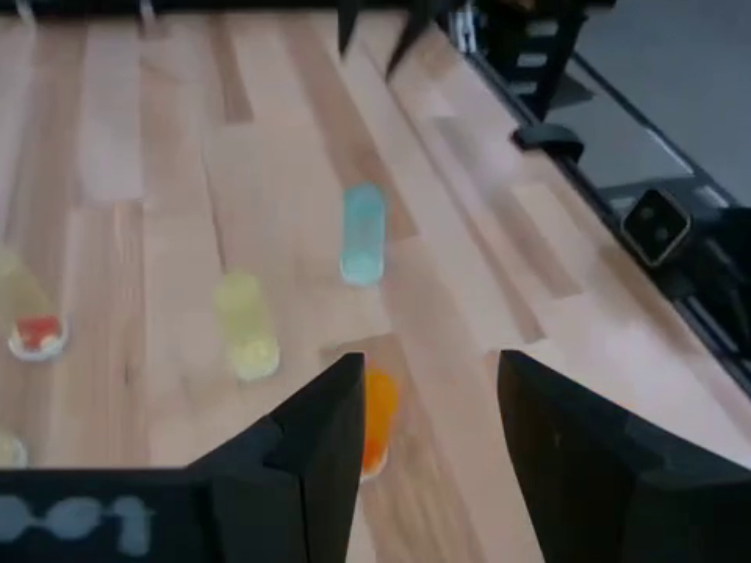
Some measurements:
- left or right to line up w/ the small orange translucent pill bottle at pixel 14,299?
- Measured against the claw, the small orange translucent pill bottle at pixel 14,299 lies left.
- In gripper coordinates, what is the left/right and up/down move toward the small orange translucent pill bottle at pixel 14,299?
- In gripper coordinates, pointing the fingers straight at the small orange translucent pill bottle at pixel 14,299 calls for a shift of 0.184 m to the left and 0.030 m down.
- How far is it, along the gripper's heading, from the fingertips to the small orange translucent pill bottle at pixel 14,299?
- Depth-wise, along the approach, the small orange translucent pill bottle at pixel 14,299 lies in front of the fingers by 0.118 m.
